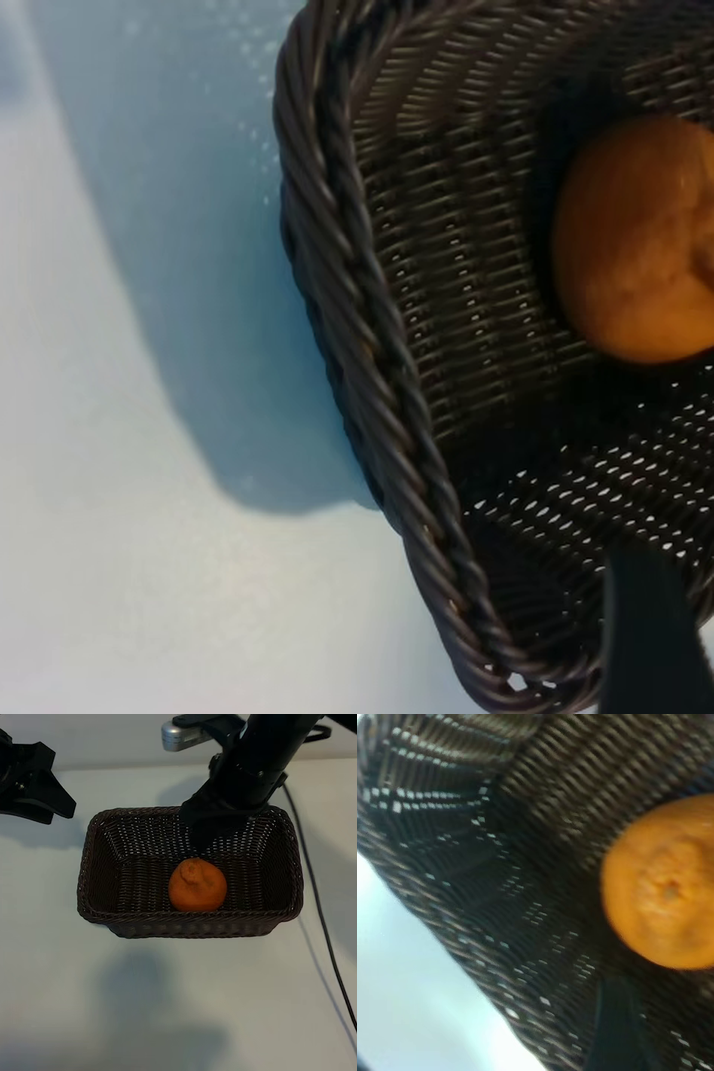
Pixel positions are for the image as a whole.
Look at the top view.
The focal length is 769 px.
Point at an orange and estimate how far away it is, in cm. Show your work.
Pixel: (667, 238)
Edge pixels: (606, 135), (712, 347)
Apparent size = sqrt((712 - 606)^2 + (347 - 135)^2) = 237 px
True size: about 8.4 cm
Depth = focal length * true size / apparent size = 769 * 8.4 / 237 = 27.3 cm
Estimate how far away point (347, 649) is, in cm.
28.7
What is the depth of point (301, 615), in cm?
27.5
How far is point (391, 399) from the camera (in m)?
0.183
